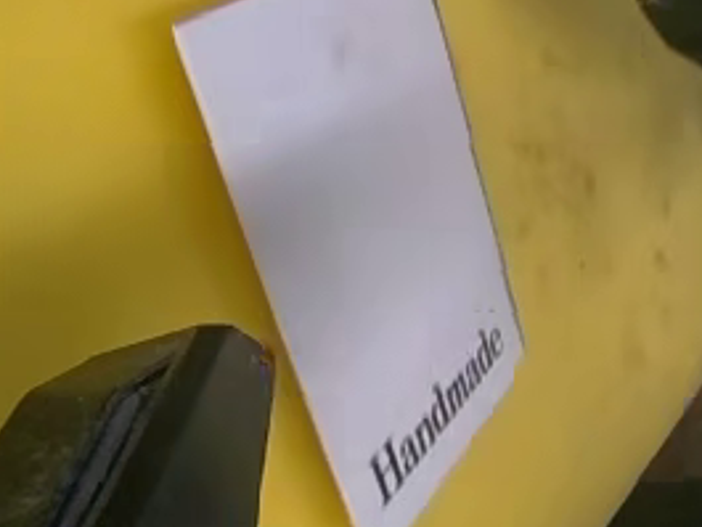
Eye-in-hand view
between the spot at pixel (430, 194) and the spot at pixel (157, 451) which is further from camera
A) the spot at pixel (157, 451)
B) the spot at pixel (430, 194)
B) the spot at pixel (430, 194)

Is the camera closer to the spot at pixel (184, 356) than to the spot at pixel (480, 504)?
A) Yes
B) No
A) Yes

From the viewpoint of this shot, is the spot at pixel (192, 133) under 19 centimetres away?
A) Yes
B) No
A) Yes

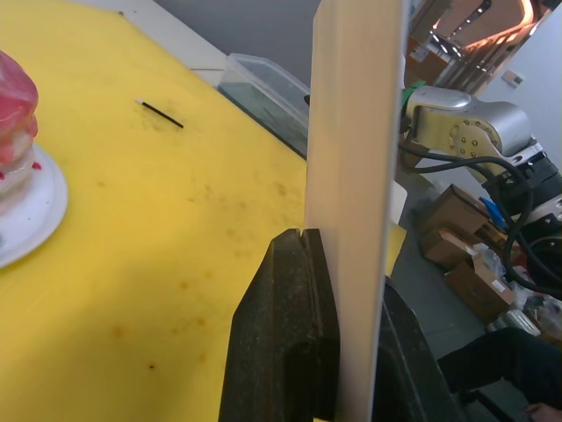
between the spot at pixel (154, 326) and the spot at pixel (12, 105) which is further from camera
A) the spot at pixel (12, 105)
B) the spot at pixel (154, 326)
B) the spot at pixel (154, 326)

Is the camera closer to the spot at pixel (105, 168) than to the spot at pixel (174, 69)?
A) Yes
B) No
A) Yes

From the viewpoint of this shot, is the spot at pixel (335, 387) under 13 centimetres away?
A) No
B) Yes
B) Yes

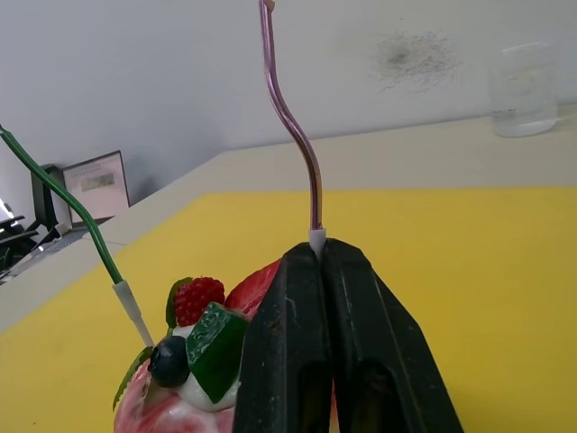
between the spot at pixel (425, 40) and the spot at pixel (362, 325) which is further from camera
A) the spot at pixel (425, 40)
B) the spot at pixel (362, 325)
A) the spot at pixel (425, 40)

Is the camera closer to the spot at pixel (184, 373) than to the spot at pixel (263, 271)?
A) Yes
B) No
A) Yes

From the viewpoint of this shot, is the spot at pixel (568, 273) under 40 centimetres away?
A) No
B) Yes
B) Yes

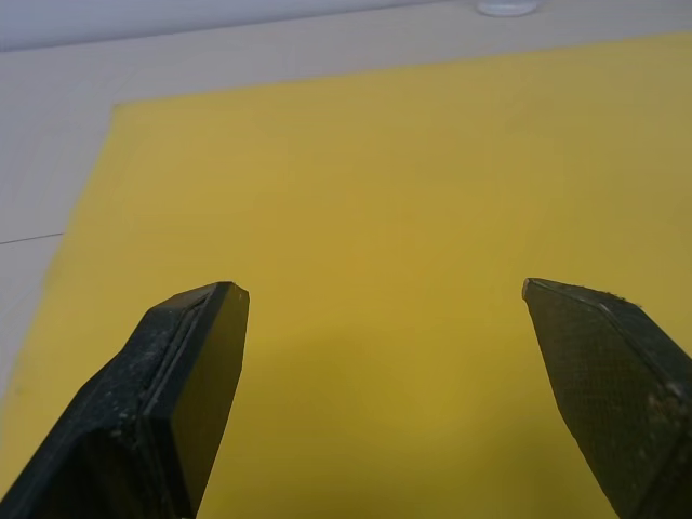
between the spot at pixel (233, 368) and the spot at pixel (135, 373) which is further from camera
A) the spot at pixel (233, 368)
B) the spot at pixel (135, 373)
A) the spot at pixel (233, 368)

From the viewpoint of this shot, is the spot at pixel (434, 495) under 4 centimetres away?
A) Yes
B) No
B) No

